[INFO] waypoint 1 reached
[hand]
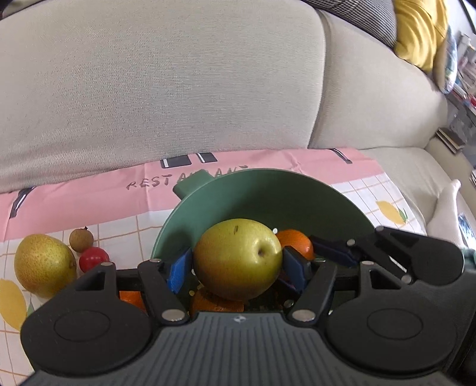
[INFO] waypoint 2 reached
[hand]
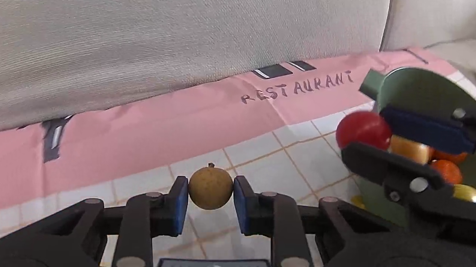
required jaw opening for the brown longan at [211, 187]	0.023 metres
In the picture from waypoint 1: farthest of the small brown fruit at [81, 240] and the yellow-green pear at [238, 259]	The small brown fruit
